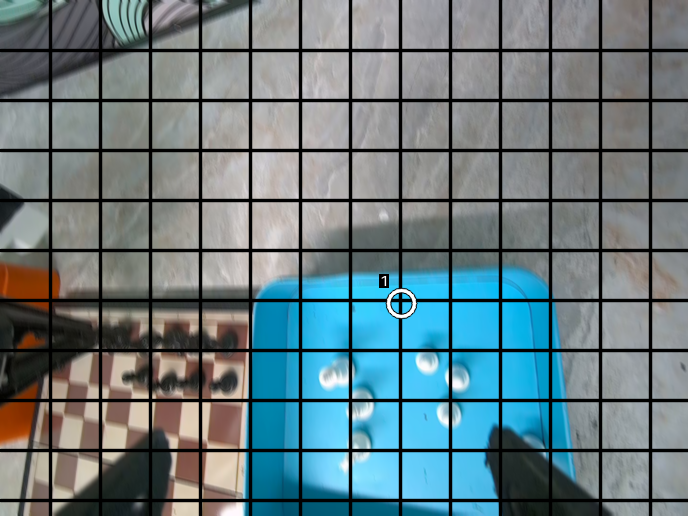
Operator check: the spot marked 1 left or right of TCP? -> right
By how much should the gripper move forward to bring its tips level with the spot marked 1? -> approx. 14.7 centimetres
